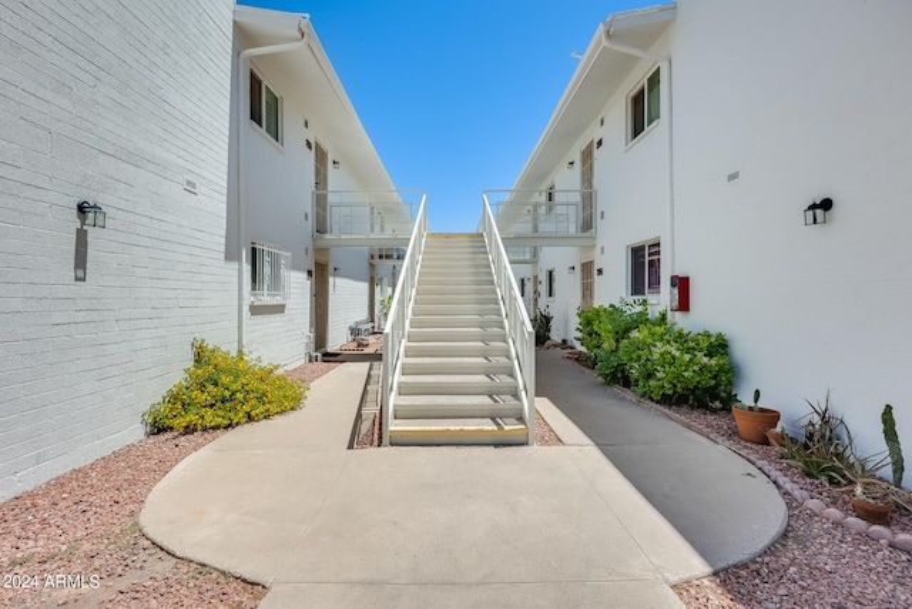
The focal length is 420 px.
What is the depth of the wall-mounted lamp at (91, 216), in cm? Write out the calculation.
Edges: (77, 214), (106, 214)
Physical size ≈ 25.3 cm
Apparent size = 106 − 77 = 29 px
Distance from the camera = focal length × physical size ÷ apparent size = 420 × 25.3 ÷ 29 = 366.4 cm
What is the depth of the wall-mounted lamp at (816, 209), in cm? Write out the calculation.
Edges: (803, 210), (831, 210)
Physical size ≈ 25.7 cm
Apparent size = 831 − 803 = 28 px
Distance from the camera = focal length × physical size ÷ apparent size = 420 × 25.7 ÷ 28 = 385.5 cm
